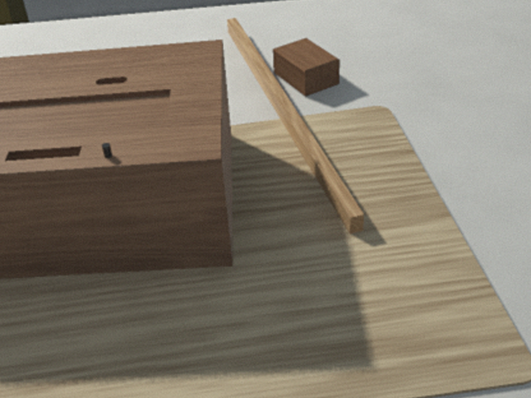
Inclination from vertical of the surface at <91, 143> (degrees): 90°
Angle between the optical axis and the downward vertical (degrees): 51°
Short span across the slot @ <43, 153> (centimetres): 1 cm
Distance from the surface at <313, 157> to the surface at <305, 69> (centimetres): 10 cm
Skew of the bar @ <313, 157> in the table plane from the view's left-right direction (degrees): 73°
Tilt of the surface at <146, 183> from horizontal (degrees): 90°
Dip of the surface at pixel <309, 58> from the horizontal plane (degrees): 0°
